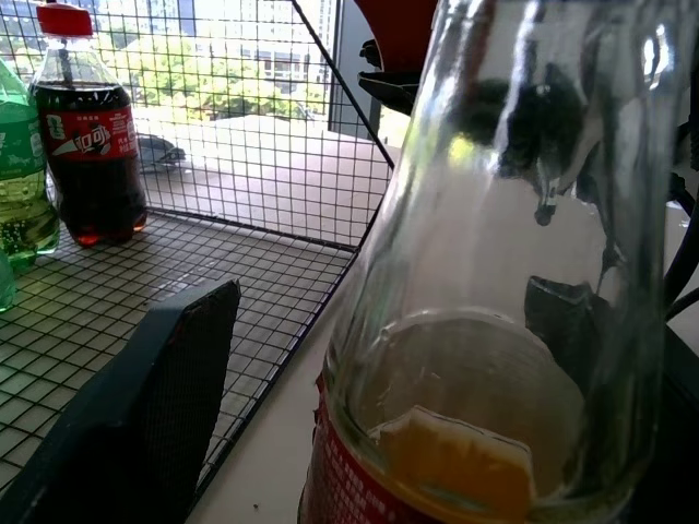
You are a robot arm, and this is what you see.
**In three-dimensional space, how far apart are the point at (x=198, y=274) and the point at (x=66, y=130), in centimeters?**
Straight line: 12.8 centimeters.

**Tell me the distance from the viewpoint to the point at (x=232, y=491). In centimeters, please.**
About 16.9 centimeters from the camera.

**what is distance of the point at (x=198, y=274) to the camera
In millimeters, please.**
Roughly 304 millimeters.

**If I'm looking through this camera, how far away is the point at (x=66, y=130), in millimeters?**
Somewhere near 283 millimeters.

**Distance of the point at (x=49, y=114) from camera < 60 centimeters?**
Yes

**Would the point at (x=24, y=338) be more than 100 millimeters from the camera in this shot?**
Yes

